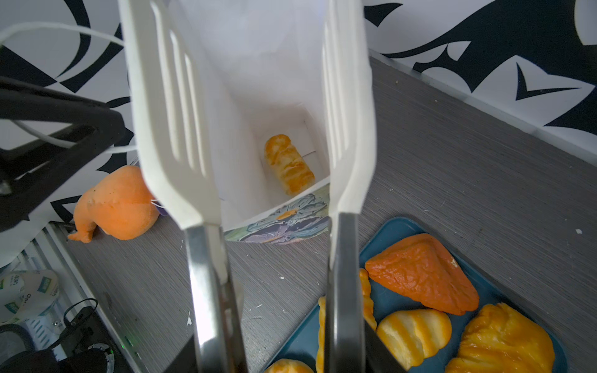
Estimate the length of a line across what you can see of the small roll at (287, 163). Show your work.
Real size ≈ 5.3 cm
Edges: (274, 172), (300, 156)
Size in the image = √((300 - 274)² + (172 - 156)²) = 31 px
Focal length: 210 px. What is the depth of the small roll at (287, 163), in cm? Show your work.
Depth = focal length × real size / size in the image = 210 × 5.3 / 31 = 35.9 cm
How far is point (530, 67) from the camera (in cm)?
32.4
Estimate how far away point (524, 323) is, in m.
0.26
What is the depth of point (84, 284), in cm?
41.9
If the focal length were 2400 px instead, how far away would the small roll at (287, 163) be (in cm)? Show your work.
Depth = focal length × real size / size in the image = 2400 × 5.3 / 31 = 410.3 cm
